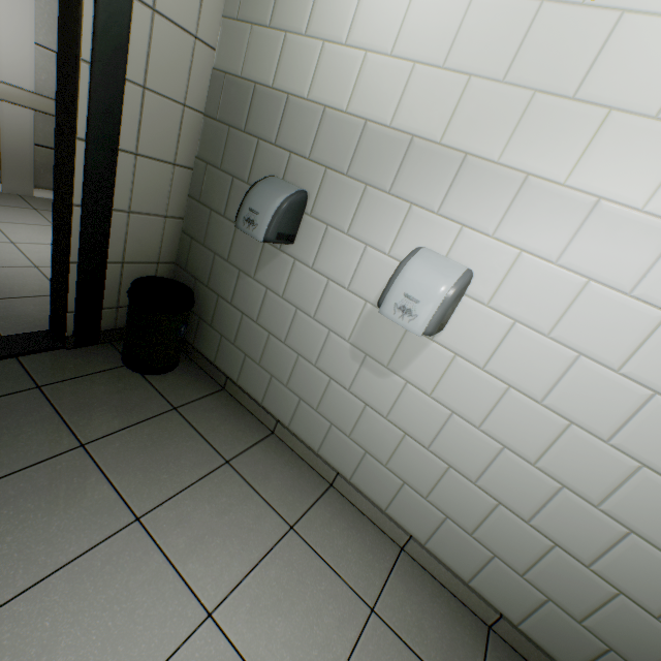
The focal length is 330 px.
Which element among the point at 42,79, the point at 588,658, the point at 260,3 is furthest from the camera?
the point at 42,79

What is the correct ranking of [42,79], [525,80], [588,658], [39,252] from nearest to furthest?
[525,80] < [588,658] < [39,252] < [42,79]

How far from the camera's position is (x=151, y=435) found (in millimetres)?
1832

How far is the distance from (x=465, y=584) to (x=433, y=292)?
1481 mm

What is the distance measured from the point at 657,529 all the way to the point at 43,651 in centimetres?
213

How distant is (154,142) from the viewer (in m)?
1.92

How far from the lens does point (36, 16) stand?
3402 mm

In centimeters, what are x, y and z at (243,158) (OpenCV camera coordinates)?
(-51, -101, 195)

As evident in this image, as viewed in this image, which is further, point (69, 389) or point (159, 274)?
point (159, 274)

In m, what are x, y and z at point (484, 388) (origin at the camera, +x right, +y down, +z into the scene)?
(0.68, 0.26, 1.45)

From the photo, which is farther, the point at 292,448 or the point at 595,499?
the point at 292,448

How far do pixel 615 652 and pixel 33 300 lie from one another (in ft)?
12.7

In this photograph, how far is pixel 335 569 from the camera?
5.17 feet

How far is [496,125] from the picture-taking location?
1270 mm

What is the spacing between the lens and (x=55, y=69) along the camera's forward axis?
3.70m

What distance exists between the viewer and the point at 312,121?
1.67 meters

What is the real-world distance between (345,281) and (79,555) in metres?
1.60

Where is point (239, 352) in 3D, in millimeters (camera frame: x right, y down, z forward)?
(-623, 151, 2254)

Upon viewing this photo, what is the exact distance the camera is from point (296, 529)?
168 cm

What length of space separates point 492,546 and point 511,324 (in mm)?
1062

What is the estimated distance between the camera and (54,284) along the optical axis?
204cm

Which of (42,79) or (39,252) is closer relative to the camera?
(39,252)

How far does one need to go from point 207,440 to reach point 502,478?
1.56 metres
